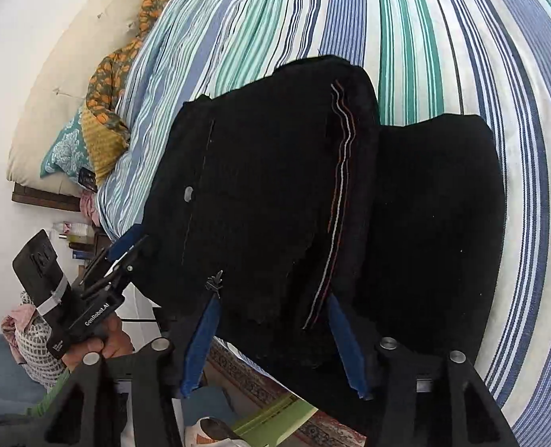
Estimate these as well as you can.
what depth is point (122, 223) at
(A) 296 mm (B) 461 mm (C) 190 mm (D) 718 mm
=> B
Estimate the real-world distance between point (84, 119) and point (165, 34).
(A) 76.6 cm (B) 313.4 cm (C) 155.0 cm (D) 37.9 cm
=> D
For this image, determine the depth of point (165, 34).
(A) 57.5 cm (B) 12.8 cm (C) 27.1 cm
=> A
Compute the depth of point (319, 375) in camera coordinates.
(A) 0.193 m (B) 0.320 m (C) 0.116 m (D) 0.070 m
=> C
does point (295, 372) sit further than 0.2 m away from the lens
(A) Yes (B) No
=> B
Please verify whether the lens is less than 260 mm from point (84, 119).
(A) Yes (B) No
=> B
